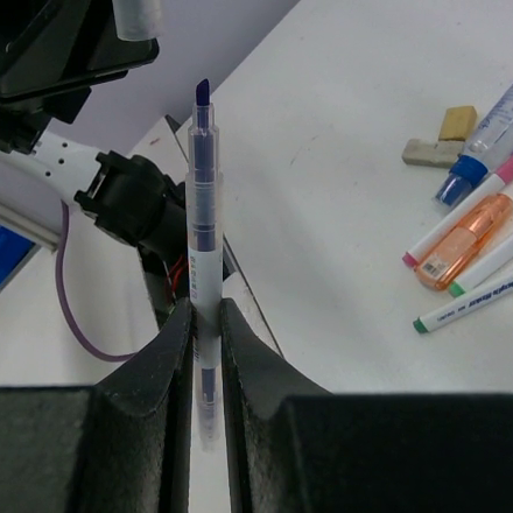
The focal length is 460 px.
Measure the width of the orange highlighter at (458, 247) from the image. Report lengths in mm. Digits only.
23

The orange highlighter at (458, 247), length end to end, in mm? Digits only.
85

